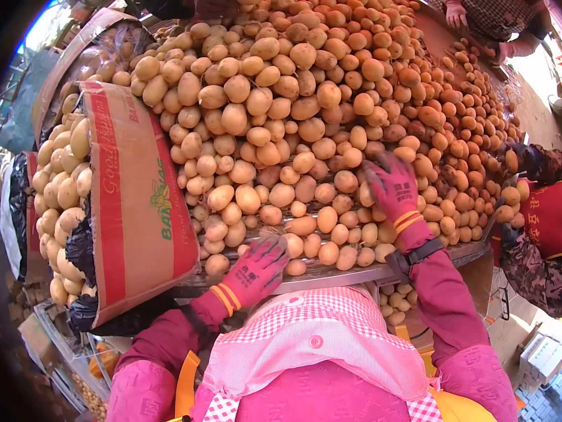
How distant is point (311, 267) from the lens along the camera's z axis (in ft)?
1.572

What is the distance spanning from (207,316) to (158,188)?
0.223 meters

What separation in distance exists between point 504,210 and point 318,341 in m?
0.483

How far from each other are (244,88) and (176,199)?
23.2cm

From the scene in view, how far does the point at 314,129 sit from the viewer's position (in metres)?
0.394

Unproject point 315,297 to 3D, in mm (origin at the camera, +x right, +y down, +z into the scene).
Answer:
(58, 153, 358)

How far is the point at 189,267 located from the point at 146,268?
0.396 ft

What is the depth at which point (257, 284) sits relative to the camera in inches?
14.93

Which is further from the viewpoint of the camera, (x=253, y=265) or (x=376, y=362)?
(x=253, y=265)

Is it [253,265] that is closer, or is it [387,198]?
[387,198]

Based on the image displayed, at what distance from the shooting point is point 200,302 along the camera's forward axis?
0.330 m

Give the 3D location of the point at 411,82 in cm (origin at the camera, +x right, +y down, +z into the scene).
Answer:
(27.5, -28.7, 34.6)

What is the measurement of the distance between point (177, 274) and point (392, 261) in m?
0.397

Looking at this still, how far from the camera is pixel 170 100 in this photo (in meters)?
0.323

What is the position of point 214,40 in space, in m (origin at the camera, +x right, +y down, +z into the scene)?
(-0.142, -0.335, 0.313)

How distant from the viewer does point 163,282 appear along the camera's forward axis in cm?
31.3

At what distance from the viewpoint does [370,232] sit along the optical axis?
0.434m

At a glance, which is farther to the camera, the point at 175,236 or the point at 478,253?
the point at 478,253

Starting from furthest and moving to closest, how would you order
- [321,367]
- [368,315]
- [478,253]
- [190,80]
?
[478,253], [368,315], [190,80], [321,367]

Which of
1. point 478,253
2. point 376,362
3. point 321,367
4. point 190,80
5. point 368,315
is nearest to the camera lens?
point 376,362

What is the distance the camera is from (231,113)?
1.091ft

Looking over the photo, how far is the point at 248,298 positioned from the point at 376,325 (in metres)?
0.241

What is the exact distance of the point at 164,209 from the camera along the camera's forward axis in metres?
0.319
